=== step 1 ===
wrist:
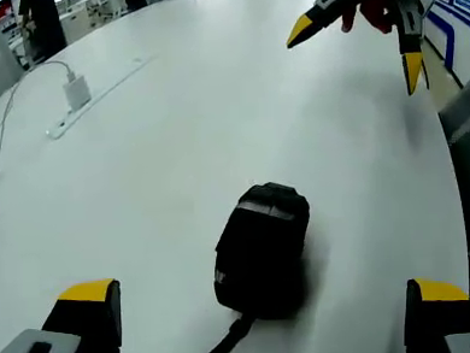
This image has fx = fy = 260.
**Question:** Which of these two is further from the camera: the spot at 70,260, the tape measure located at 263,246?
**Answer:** As for the spot at 70,260 and the tape measure located at 263,246, the farther away is the spot at 70,260.

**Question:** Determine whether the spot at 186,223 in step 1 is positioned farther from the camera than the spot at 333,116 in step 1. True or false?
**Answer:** false

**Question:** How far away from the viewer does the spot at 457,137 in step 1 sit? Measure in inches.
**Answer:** Seen from the camera, the spot at 457,137 in step 1 lies at a depth of 10.8 inches.

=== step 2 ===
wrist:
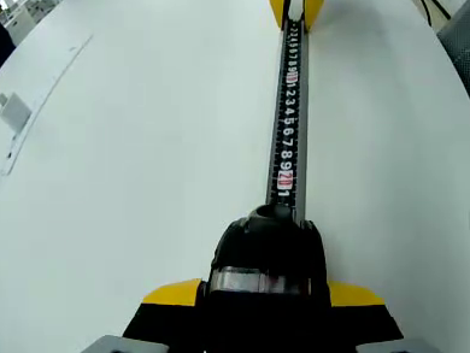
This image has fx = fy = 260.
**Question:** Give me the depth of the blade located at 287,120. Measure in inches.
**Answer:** The estimated depth of the blade located at 287,120 from the camera is 8.0 inches.

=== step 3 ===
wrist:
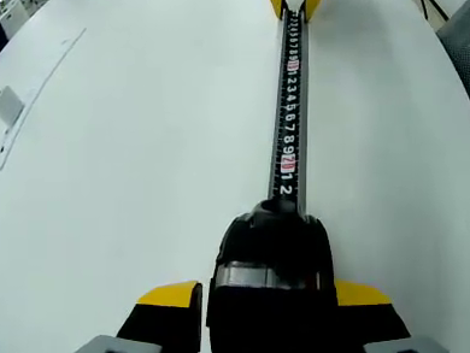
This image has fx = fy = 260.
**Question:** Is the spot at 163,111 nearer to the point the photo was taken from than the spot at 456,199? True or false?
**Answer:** false

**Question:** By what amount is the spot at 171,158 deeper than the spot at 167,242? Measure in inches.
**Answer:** The difference in camera distance, the spot at 171,158 minus the spot at 167,242, is 1.2 inches.

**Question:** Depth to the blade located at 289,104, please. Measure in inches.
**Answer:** The blade located at 289,104 has a depth from the camera of 8.1 inches.

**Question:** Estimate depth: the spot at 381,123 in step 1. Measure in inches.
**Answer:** Seen from the camera, the spot at 381,123 in step 1 lies at a depth of 12.1 inches.

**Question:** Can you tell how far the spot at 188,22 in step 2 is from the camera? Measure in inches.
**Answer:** The depth of the spot at 188,22 in step 2 is 12.6 inches.

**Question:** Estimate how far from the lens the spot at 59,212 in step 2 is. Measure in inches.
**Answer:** Relative to the camera, the spot at 59,212 in step 2 sits at a depth of 8.4 inches.

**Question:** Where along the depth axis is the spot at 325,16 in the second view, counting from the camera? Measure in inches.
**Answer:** The camera's distance to the spot at 325,16 in the second view comes out to 10.8 inches.

